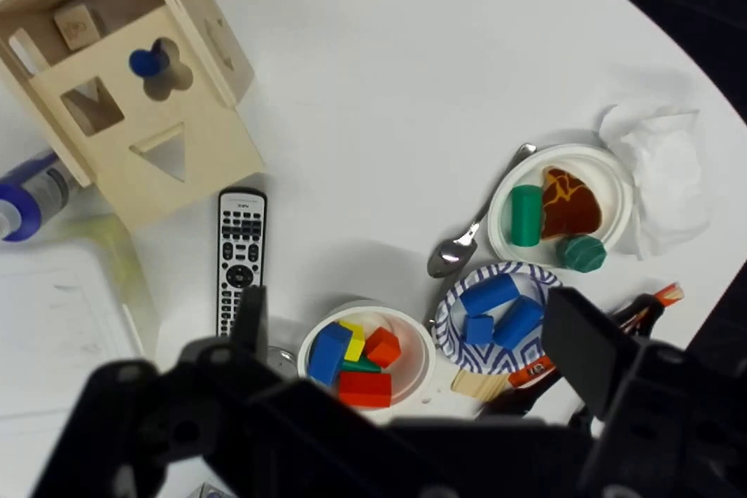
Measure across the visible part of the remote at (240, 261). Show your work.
Actual size ≈ 5.3 cm
Edge pixels: (215, 260), (264, 262)
Size in the image = √((264 − 215)² + (262 − 260)²) = 49 px
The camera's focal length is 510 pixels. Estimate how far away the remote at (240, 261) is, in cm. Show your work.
Depth = focal length × actual size ÷ size in the image = 510 × 5.3 ÷ 49 = 55.2 cm
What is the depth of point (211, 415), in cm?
11.4
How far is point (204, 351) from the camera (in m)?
0.116
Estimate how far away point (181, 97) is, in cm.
37.6
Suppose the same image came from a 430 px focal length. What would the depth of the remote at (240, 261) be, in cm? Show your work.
Depth = focal length × actual size ÷ size in the image = 430 × 5.3 ÷ 49 = 46.5 cm
